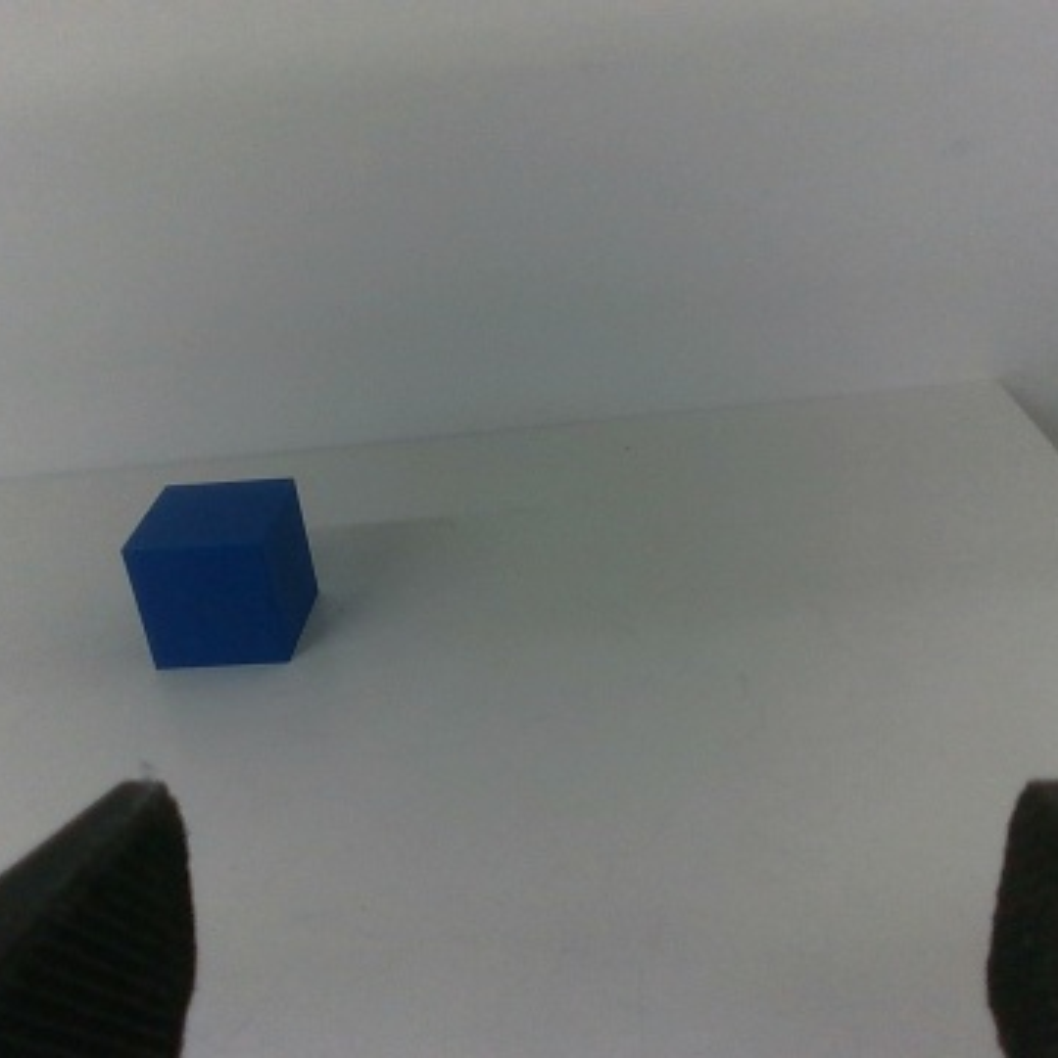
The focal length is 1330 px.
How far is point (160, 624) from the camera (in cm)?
47.9
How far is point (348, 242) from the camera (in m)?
0.63
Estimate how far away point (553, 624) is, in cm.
49.6
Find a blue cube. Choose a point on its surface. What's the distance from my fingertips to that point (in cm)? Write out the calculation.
Where the fingertips would meet: at (597, 880), depth ≈ 11.9 cm
Blue cube: at (218, 562), depth ≈ 46.4 cm
Forward = object depth − fingertip depth = 46.4 − 11.9 = 34.5 cm
Right of the fingertips ≈ -11.3 cm
Down from the fingertips ≈ -1.9 cm
Total distance = √(forward² + right² + down²) = √(34.5² + (-11.3)² + (-1.9)²) = 36.4 cm
